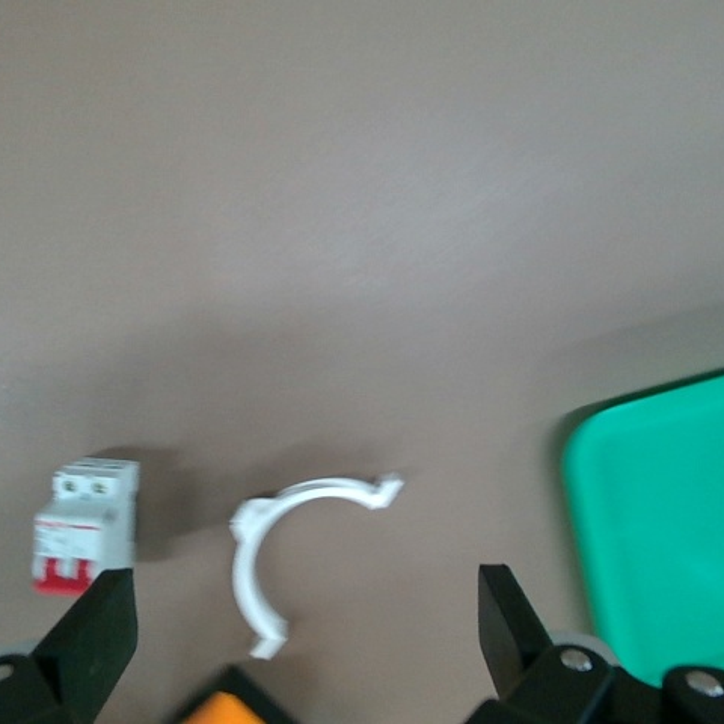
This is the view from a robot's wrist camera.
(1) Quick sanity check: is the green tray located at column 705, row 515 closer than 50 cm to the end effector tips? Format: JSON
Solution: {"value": true}
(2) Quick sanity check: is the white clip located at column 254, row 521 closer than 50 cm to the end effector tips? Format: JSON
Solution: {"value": true}
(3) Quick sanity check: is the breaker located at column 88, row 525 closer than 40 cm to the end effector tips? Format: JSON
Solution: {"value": true}
